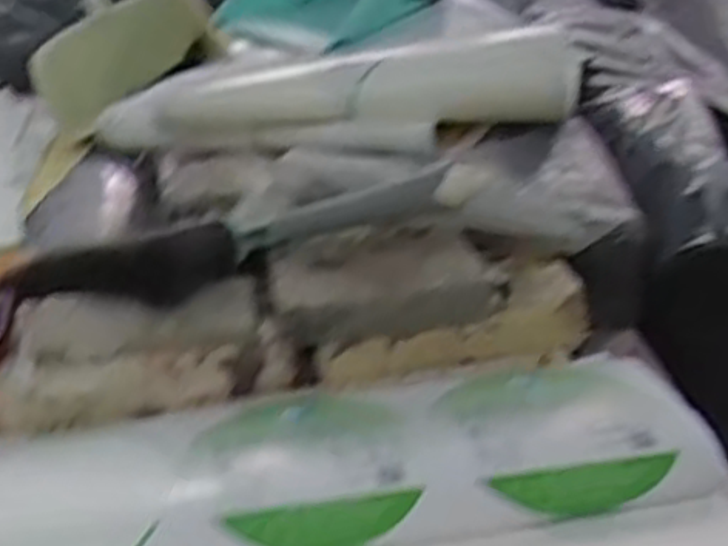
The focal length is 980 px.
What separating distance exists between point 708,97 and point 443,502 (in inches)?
22.09

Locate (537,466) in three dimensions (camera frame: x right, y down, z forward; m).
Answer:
(0.108, 0.121, 0.608)

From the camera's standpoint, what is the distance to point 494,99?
0.868 metres

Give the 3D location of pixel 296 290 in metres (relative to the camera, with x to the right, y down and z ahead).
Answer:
(-0.048, 0.013, 0.694)

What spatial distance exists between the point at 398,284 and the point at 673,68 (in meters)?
0.502

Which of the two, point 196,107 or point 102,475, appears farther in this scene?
point 196,107

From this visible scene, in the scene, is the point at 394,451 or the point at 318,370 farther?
the point at 318,370

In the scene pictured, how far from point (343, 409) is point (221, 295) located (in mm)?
128

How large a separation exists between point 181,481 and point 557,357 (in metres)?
0.306

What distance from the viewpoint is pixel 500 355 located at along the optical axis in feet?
2.408

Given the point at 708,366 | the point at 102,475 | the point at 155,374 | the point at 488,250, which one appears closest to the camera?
the point at 102,475

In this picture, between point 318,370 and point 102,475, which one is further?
point 318,370

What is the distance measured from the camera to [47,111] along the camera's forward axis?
1212 millimetres

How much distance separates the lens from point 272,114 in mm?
857

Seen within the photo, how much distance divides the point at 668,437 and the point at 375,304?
211mm

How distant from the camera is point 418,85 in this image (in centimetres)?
84.9

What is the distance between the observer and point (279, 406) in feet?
2.214

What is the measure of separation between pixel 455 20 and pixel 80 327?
0.717m

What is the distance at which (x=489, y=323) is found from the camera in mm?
720

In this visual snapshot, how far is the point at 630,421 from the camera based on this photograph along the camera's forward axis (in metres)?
0.636

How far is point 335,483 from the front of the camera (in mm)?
583

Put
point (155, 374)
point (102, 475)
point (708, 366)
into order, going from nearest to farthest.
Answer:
point (102, 475) → point (155, 374) → point (708, 366)

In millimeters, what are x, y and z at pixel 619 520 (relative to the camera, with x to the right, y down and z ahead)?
(154, 150, 589)
